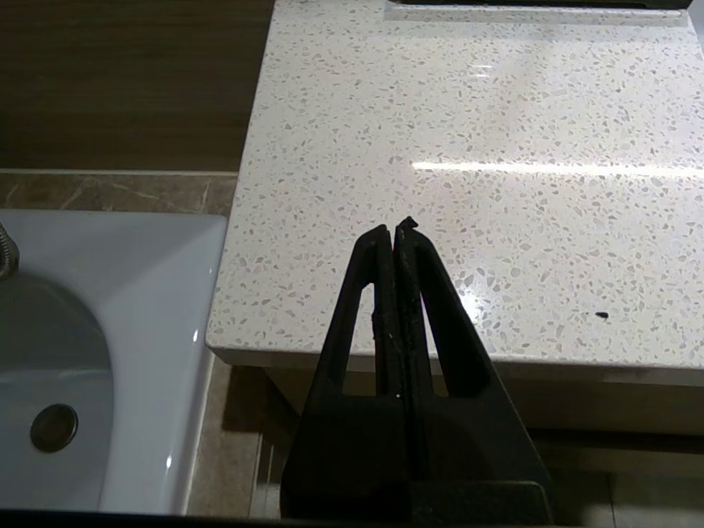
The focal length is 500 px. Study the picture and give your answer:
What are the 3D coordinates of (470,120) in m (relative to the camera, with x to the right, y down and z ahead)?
(0.080, -0.097, 0.334)

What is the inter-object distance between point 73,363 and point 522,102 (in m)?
0.875

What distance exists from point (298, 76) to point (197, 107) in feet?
0.755

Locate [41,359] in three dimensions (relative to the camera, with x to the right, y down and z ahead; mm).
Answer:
(-546, 167, 860)

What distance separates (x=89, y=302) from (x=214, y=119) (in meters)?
0.246

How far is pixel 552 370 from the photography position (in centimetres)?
26.4

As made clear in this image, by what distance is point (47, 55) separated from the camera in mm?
493

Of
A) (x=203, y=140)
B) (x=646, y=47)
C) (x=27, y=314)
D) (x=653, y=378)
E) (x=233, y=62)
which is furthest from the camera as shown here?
(x=27, y=314)

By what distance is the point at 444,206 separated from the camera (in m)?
0.303

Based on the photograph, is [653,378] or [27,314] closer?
[653,378]

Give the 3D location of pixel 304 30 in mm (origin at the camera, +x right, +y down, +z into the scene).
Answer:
(-36, -180, 378)

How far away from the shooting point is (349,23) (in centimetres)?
38.0

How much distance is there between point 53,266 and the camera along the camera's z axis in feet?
1.856

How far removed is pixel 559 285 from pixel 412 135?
0.135 meters

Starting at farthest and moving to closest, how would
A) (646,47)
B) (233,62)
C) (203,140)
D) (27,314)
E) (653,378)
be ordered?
(27,314)
(203,140)
(233,62)
(646,47)
(653,378)

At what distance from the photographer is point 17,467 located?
858 mm

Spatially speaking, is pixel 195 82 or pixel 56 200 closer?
pixel 195 82

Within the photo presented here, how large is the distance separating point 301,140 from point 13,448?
35.00 inches

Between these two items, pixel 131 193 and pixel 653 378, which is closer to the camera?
pixel 653 378

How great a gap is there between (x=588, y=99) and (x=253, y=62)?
30.8cm

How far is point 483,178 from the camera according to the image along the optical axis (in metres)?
0.312

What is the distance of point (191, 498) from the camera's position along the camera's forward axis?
0.470m

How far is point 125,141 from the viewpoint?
59.8 centimetres
